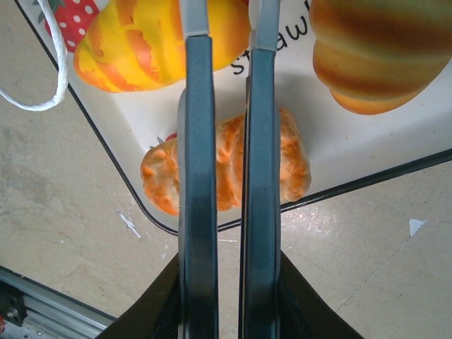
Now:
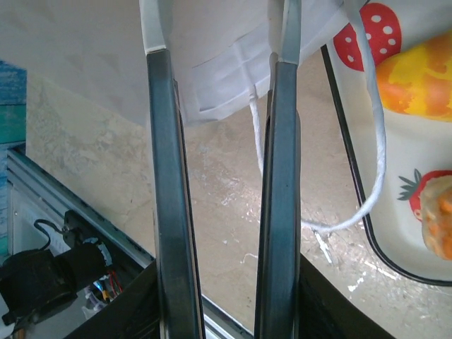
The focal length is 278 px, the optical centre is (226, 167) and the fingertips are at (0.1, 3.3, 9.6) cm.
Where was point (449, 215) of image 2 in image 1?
[149, 178]
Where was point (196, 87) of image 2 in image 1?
out of view
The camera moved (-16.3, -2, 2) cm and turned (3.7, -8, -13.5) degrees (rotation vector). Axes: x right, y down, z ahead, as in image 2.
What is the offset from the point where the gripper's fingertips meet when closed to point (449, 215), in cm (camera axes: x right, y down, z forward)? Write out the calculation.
In image 1: (149, 178)
Lens distortion: small
With the camera's turn undone = (149, 178) rotated by (-3.7, 8, 13.5) degrees = (187, 182)
Parallax in x = 187 - 449 = -262 px
Pixels from centre = 187 - 226 = -39 px
Depth = (focal length * move right - pixels from centre * move ahead) / parallax = (278 * (-16.3) - (-39) * 2) / (-262) = (-4531.4 - (-78)) / (-262) = -4453.4 / (-262) = 17.0 cm
Right of the camera: about 13.9 cm
Down from the camera: about 3.0 cm
From the fingertips = (right, down, depth) - fingertips = (13.9, 3.0, 17.0) - (0.1, 3.3, 9.6) = (13.8, -0.3, 7.4) cm
Between the fingers? no
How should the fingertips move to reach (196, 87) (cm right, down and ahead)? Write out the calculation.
In image 1: out of view, so can't triangulate
Estimated depth: about 20.2 cm
Right of the camera = (x - centre x) * depth / focal length = (196 - 226) * 20.2 / 278 = -2.2 cm
Down from the camera = (y - centre y) * depth / focal length = (87 - 167) * 20.2 / 278 = -5.8 cm
From the fingertips = (right, down, depth) - fingertips = (-2.2, -5.8, 20.2) - (0.1, 3.3, 9.6) = (-2.3, -9.1, 10.6) cm
Between the fingers? no
